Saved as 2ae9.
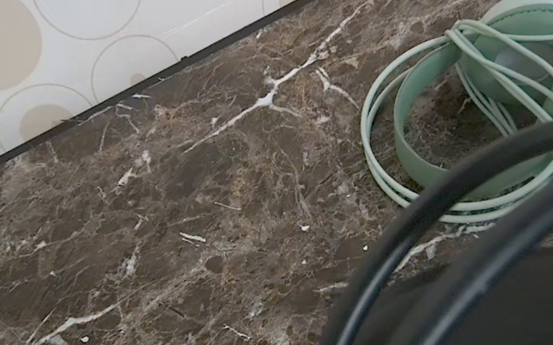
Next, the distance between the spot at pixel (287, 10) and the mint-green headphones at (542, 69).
31.3 centimetres
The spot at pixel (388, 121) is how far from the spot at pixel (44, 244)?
35.0 centimetres
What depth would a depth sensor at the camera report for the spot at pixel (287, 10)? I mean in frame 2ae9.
57.9 centimetres
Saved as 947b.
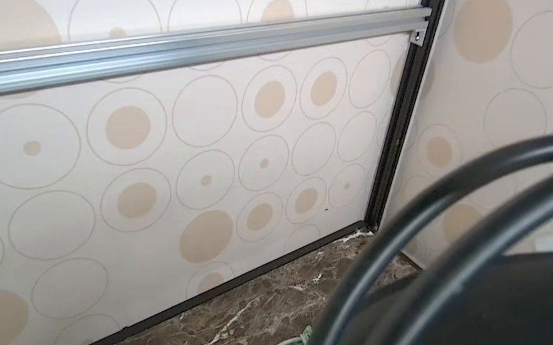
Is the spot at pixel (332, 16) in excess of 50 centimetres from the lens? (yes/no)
yes
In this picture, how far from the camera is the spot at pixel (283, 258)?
85.5 centimetres
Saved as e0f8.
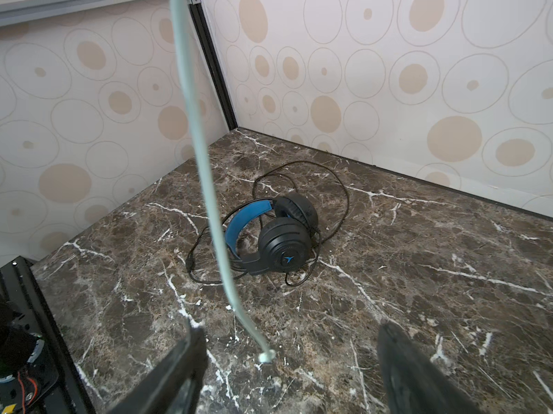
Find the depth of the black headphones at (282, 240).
40.0 centimetres
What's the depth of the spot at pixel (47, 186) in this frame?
64.1 centimetres
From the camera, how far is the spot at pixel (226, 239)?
49.9 centimetres
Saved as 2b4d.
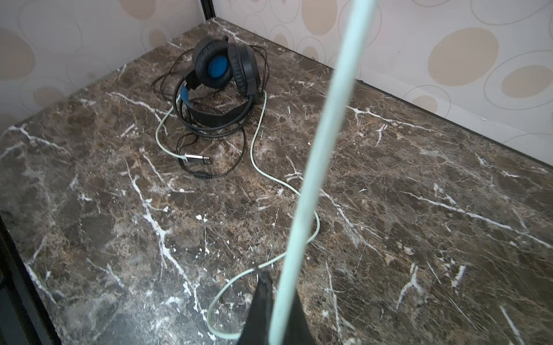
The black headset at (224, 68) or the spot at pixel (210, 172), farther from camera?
the black headset at (224, 68)
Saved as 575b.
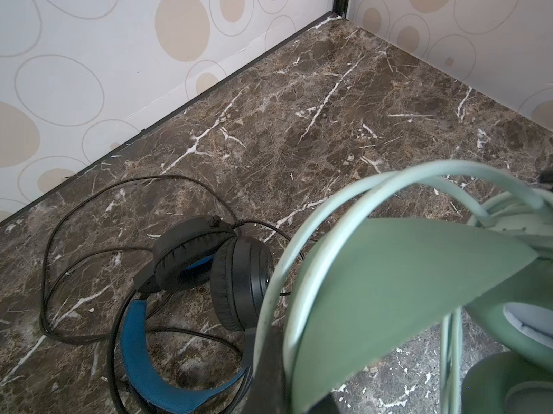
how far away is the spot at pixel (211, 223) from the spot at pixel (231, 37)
42.3 centimetres
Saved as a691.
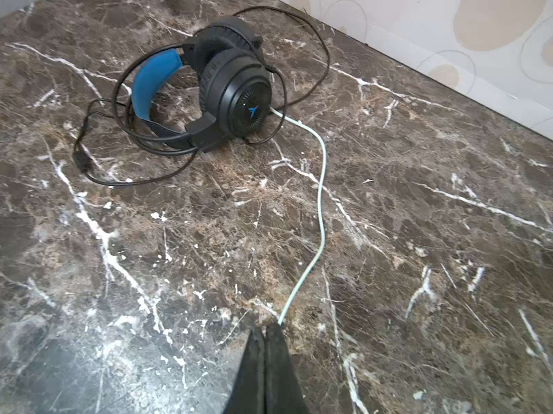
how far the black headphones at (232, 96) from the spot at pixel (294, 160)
12.1 centimetres
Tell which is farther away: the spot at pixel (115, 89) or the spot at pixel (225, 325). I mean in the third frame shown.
the spot at pixel (115, 89)
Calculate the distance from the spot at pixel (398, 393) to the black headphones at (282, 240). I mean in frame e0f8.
32.3 centimetres
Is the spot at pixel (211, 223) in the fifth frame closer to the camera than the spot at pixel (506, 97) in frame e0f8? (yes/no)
yes
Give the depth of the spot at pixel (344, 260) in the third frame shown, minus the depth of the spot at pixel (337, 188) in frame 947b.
-43.5 centimetres
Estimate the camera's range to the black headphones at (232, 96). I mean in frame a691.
26.9 centimetres
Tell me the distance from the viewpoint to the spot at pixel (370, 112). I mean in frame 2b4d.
45.2 centimetres
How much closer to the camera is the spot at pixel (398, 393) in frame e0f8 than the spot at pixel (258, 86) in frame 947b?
57.4 centimetres
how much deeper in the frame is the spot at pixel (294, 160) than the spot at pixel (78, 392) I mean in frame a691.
12.7 centimetres
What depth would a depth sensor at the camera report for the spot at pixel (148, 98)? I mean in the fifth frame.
47.1 centimetres
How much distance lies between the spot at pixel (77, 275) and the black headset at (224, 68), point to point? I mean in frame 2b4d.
45.7 centimetres
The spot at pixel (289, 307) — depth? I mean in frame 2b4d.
6.9 centimetres
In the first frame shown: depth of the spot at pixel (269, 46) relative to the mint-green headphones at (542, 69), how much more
18.0 centimetres
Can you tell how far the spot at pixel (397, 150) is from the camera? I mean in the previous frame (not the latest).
40.4 centimetres
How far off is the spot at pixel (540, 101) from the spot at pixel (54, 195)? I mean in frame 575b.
92.9 centimetres
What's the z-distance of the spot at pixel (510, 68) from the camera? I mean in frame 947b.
69.2 centimetres
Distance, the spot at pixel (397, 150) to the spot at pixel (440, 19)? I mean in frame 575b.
33.1 centimetres
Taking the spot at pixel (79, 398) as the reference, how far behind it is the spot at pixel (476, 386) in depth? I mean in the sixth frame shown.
4.0 centimetres
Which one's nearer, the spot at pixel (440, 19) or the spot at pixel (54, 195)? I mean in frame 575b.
the spot at pixel (54, 195)
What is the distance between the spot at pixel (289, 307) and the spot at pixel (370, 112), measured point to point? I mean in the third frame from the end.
47.3 centimetres
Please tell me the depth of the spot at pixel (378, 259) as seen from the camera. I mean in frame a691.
29.9 centimetres
